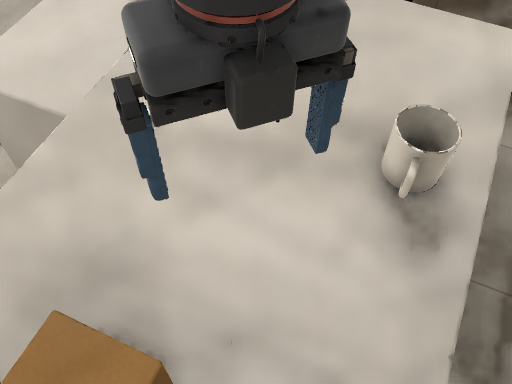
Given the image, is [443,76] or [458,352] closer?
[443,76]

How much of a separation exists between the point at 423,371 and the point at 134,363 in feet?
1.097

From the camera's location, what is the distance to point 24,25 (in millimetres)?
1238

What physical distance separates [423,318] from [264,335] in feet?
0.657

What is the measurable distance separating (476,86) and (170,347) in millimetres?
661

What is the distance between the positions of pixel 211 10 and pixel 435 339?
0.523 metres

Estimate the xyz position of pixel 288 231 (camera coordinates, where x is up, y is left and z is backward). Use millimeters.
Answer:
(-55, -45, -682)

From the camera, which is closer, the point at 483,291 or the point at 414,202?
the point at 414,202

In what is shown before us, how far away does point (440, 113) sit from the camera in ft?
2.259

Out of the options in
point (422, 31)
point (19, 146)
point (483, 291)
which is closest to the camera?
point (422, 31)

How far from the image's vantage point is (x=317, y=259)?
0.658m

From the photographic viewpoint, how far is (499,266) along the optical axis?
1.550 meters

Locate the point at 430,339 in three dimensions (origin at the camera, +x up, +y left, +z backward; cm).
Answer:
(-18.0, -21.3, -59.9)

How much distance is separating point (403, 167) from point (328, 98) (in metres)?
0.399

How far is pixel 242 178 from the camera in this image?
73.2cm

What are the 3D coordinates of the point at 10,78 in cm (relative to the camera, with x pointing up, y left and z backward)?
(26.1, 56.5, -113.1)

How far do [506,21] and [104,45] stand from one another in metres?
1.890

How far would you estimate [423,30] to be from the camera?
93.2 cm

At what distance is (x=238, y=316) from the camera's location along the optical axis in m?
0.613

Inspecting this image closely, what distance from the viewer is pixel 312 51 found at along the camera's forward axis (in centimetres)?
25.9

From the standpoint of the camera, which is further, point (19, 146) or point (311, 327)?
point (19, 146)

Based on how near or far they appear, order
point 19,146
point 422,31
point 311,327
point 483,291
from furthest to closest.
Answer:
point 483,291 > point 19,146 > point 422,31 > point 311,327

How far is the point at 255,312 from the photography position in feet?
2.021
